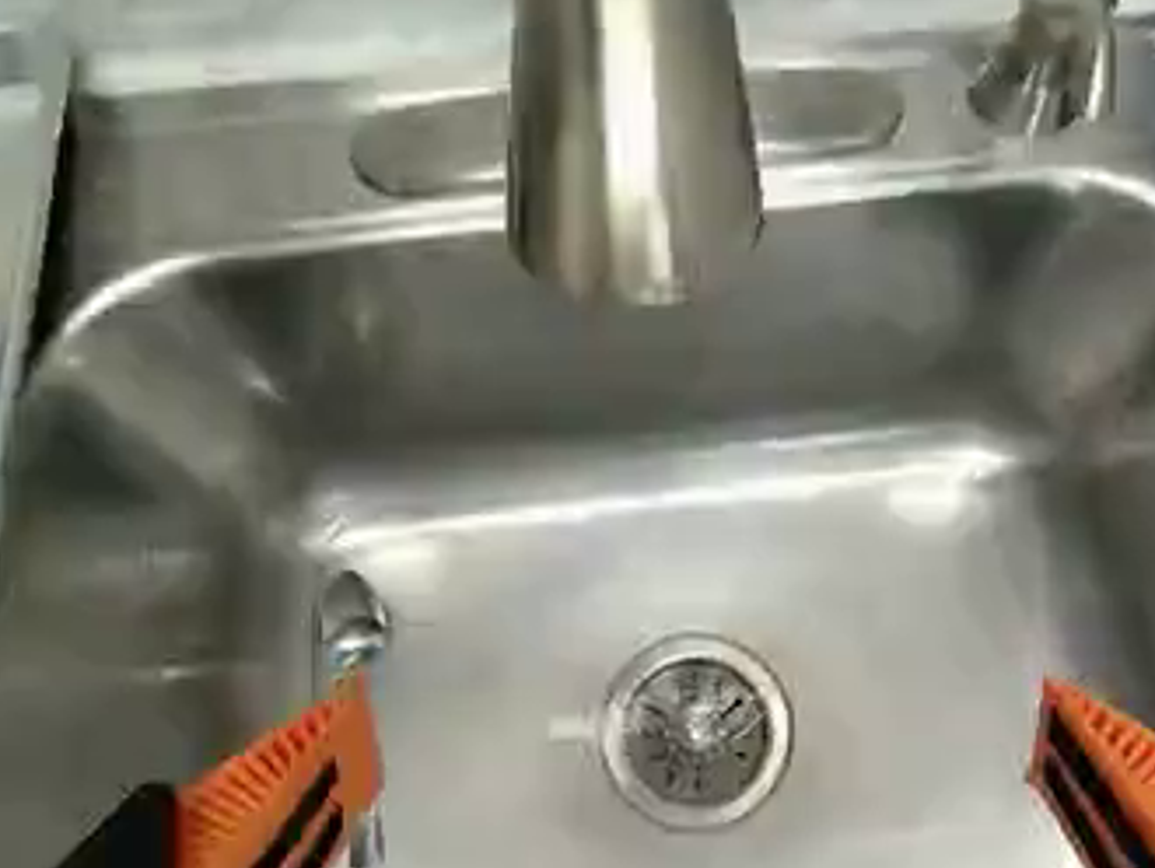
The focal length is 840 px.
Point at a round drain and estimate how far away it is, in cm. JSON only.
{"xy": [691, 712], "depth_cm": 50.5}
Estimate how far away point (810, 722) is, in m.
0.502
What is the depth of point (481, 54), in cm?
42.9
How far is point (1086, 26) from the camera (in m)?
0.356
